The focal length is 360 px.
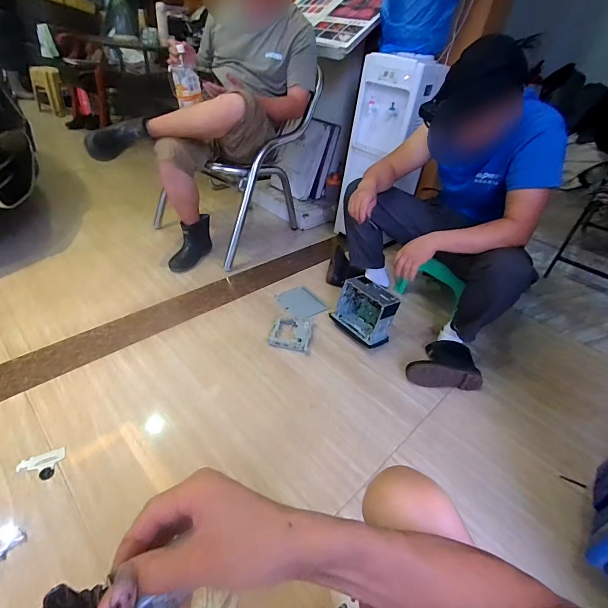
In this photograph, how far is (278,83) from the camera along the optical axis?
138.5 cm

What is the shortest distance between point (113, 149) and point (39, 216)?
0.645 metres

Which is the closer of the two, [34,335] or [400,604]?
[400,604]

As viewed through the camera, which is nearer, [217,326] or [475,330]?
[475,330]

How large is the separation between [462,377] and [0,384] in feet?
4.335

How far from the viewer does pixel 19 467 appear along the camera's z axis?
2.687 ft

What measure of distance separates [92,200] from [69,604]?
1975mm

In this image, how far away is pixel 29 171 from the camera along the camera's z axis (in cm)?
147.6

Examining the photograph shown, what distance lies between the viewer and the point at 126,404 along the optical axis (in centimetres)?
97.9

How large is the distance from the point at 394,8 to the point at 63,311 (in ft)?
5.143

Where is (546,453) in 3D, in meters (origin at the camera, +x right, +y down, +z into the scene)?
(0.653, 0.405, 0.974)

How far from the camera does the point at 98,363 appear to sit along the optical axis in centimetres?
106.3

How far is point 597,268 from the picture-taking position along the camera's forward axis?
1372 mm

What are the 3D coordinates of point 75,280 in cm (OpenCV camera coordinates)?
(-89.1, -9.0, 139.3)

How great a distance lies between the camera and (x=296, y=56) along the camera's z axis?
1.338m

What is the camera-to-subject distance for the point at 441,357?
1.194 metres

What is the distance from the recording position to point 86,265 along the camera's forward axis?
4.833 feet

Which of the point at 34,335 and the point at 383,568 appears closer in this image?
the point at 383,568

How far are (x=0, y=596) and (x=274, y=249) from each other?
1.338 metres

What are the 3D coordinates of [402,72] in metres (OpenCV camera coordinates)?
(0.353, -0.832, 1.292)

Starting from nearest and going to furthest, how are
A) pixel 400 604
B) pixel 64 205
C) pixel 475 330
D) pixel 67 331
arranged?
pixel 400 604 → pixel 475 330 → pixel 67 331 → pixel 64 205

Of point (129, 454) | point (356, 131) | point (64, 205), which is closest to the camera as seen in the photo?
point (129, 454)

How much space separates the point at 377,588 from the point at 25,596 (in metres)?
0.738
